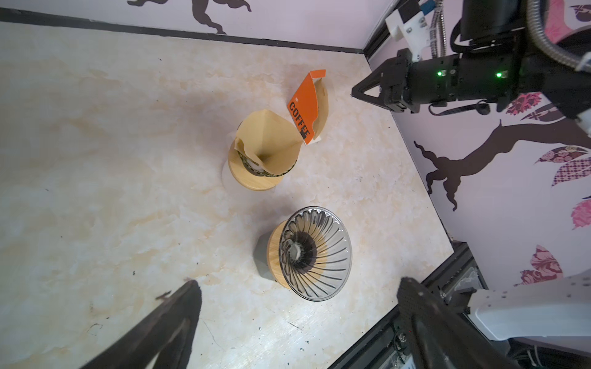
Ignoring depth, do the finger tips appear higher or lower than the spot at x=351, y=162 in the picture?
lower
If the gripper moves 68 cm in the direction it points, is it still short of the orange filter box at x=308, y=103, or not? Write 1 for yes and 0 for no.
0
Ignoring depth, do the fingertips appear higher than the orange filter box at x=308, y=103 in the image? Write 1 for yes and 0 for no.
0
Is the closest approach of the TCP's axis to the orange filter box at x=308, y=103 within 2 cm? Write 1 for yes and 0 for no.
0
